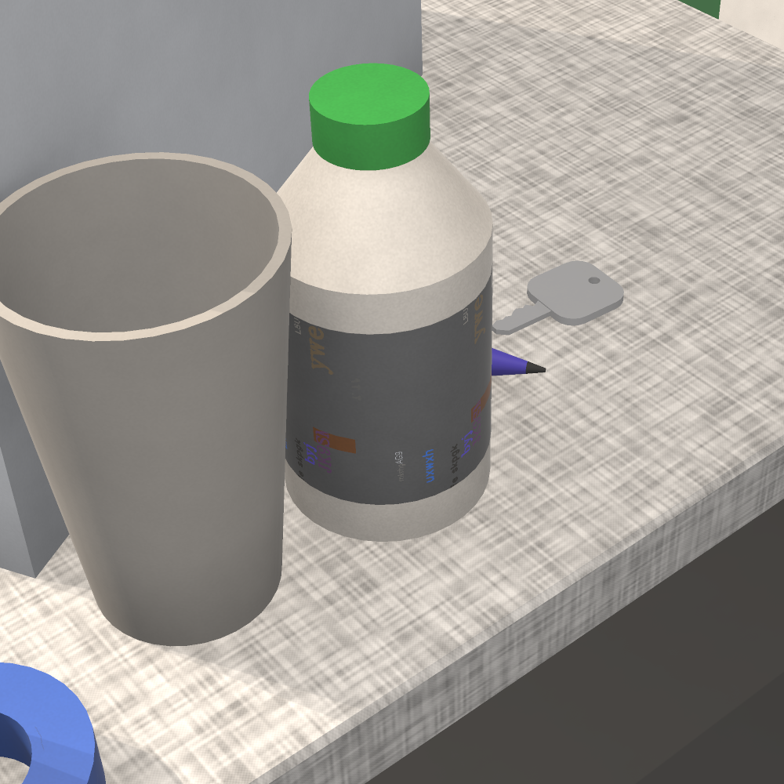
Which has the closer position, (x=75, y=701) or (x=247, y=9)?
(x=75, y=701)

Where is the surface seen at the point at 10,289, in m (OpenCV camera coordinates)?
(-0.093, -0.025, 0.384)

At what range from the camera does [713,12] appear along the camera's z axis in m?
1.94

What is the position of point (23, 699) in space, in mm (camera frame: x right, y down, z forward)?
(-91, 76, 387)

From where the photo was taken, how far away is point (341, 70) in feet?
1.31

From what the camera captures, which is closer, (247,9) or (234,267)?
(234,267)

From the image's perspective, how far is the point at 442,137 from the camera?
2.011ft

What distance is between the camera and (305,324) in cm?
40.5

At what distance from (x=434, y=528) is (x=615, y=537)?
0.05 meters

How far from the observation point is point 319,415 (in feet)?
1.39

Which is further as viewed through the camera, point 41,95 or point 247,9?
point 247,9

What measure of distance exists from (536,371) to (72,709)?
0.609 feet

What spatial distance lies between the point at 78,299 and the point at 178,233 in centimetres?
3.1

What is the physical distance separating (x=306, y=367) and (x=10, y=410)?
0.08 metres

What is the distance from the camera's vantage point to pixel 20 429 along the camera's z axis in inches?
16.44

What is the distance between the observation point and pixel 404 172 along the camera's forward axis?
39.0 cm

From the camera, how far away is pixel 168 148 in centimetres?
45.9
